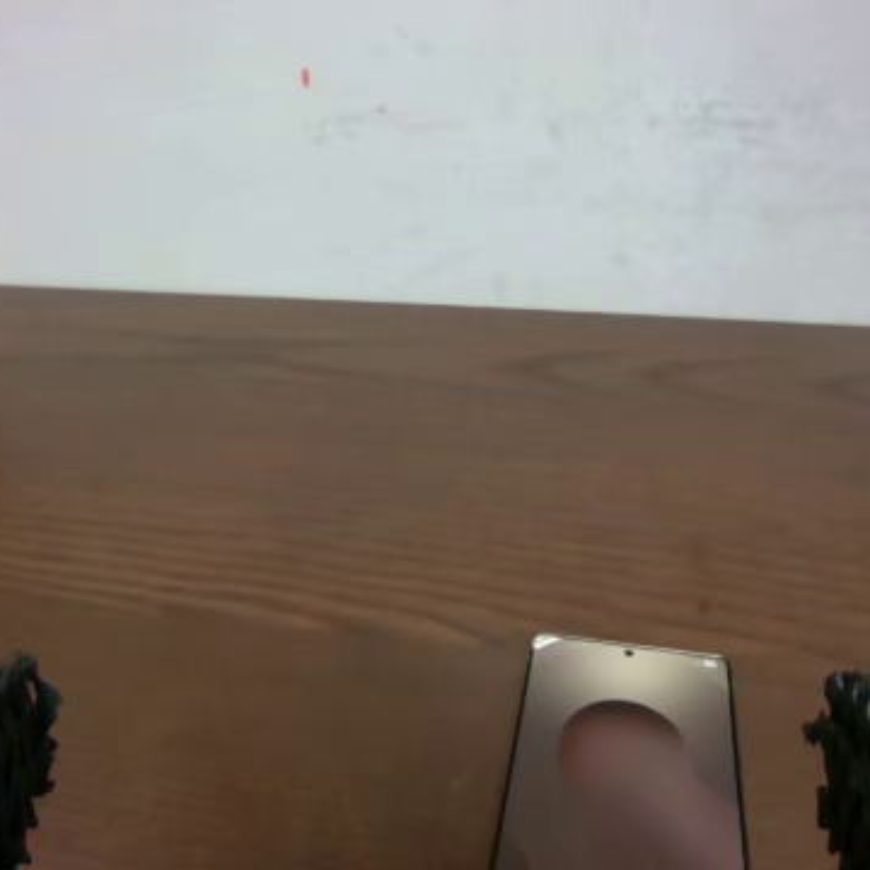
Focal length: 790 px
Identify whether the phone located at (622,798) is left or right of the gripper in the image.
right

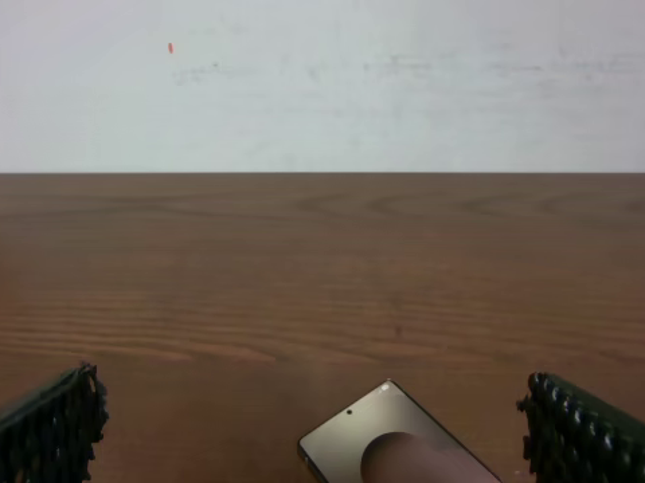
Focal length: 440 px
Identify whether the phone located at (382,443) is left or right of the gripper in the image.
right

